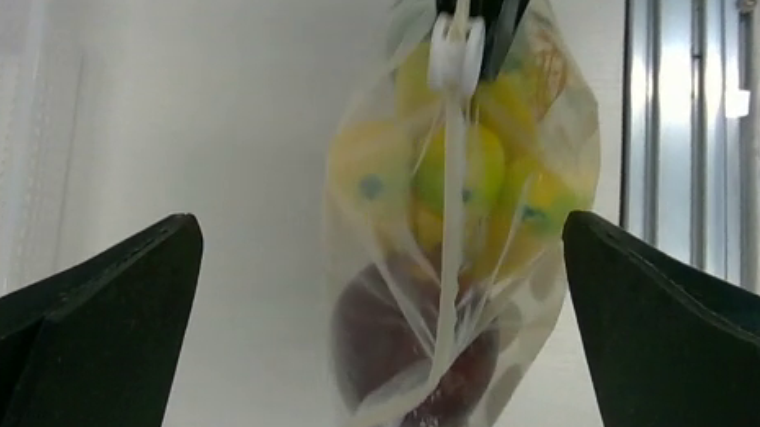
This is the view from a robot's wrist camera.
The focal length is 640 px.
Is the bag at pixel (430, 293) left or right of the robot hand?
(1) left
(2) right
-> 2
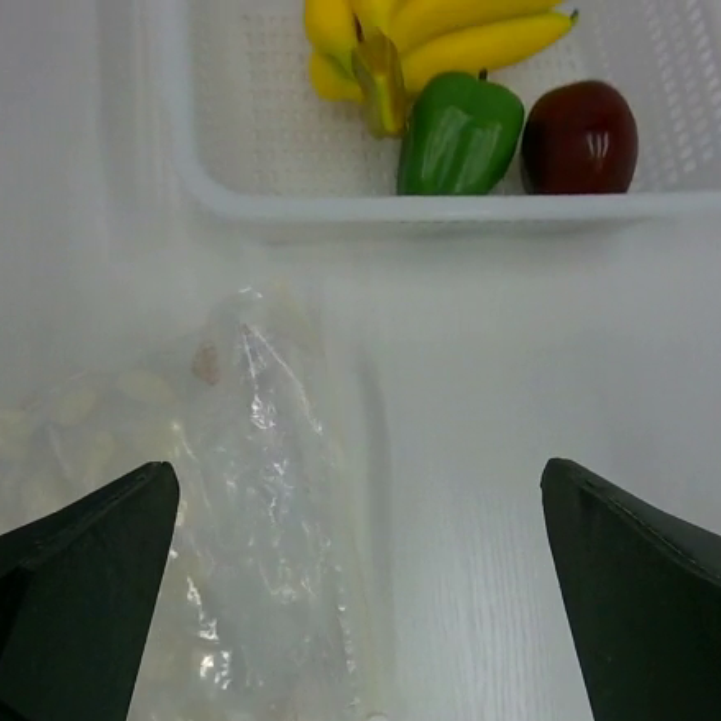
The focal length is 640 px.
Is the dark red fruit left or right of the robot hand?
(1) left
(2) right
-> 2
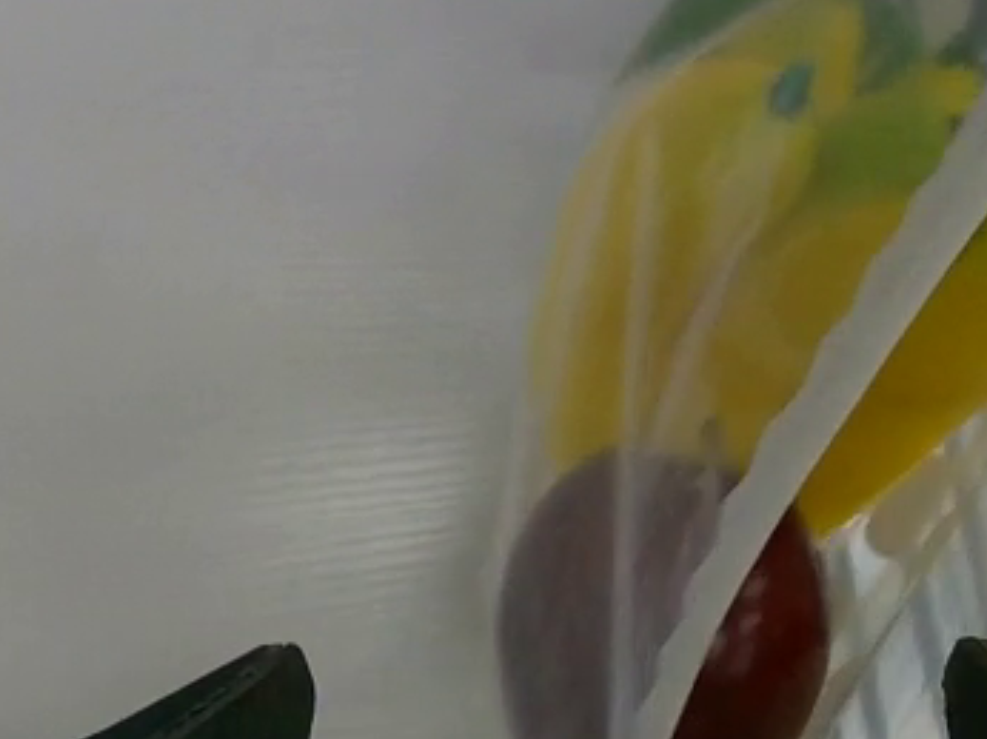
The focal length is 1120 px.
Is the red fruit left or right of the robot hand?
(1) right
(2) left
-> 1
